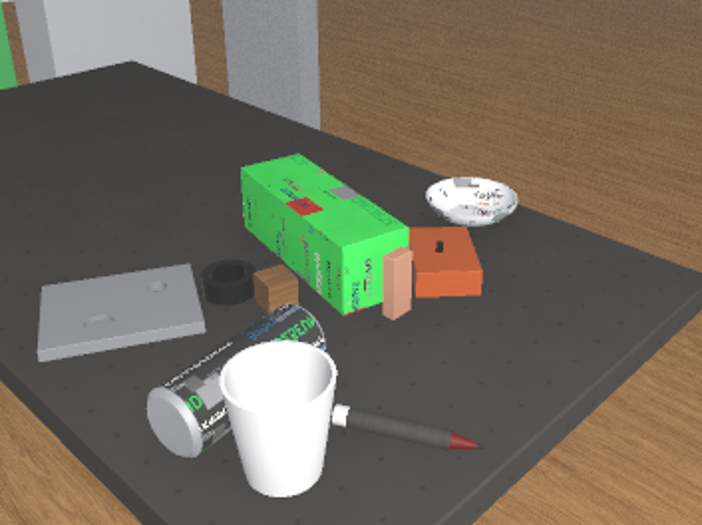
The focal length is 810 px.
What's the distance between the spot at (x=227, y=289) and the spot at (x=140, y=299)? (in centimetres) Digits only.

7.6

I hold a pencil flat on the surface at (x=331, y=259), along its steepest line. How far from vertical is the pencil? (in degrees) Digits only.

0

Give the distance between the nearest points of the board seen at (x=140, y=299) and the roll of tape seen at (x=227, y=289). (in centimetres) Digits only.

0.6

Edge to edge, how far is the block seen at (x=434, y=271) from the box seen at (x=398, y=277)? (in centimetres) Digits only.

1.8

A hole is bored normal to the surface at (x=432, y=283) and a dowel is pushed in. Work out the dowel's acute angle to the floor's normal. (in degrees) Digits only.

88

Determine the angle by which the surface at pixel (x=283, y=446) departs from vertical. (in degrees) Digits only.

8

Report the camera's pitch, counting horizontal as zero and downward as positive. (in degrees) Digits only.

30

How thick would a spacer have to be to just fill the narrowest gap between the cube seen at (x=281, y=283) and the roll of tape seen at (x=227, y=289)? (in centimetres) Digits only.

0.6

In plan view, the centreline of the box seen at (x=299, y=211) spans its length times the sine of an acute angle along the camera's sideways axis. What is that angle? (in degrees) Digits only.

31

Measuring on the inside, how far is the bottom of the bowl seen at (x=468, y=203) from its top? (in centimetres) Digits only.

2.3

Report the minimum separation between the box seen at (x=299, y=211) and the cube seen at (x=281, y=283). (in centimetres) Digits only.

2.4

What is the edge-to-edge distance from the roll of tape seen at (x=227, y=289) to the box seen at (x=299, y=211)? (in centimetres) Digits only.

4.1

